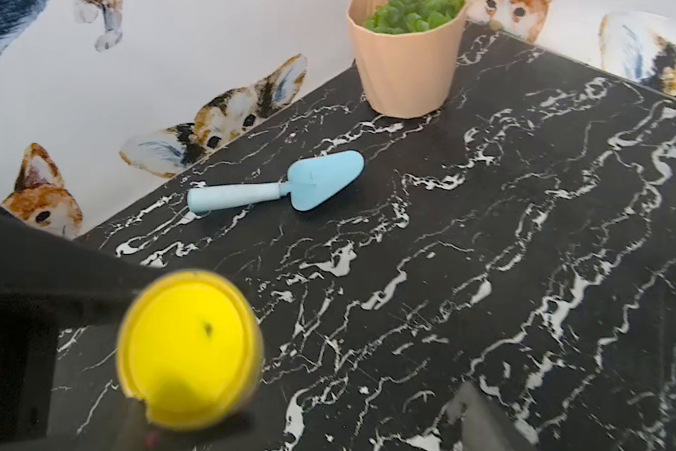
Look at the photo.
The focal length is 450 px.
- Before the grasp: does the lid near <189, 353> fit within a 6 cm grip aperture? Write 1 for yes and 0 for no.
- 1
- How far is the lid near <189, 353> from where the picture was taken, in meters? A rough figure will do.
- ~0.10 m
